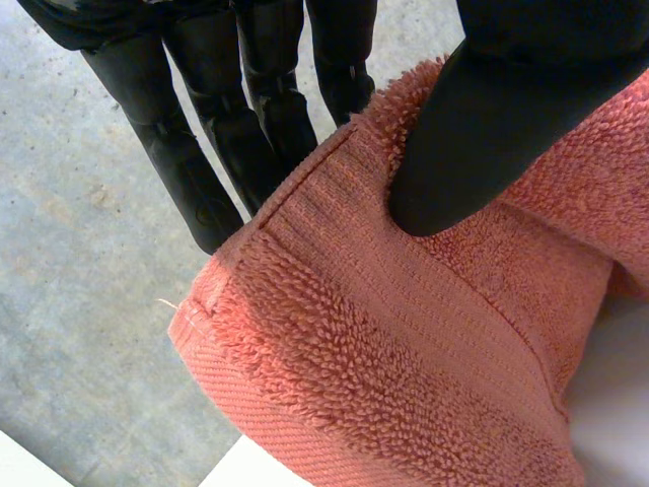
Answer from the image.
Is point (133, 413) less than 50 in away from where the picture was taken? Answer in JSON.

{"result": true}

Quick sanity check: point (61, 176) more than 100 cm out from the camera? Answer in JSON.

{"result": false}

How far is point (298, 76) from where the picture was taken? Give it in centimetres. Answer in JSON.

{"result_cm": 66.9}

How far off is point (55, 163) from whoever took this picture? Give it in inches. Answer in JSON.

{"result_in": 22.9}

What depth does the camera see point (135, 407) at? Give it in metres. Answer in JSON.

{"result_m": 0.591}

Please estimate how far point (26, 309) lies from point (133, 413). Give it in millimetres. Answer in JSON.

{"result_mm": 213}

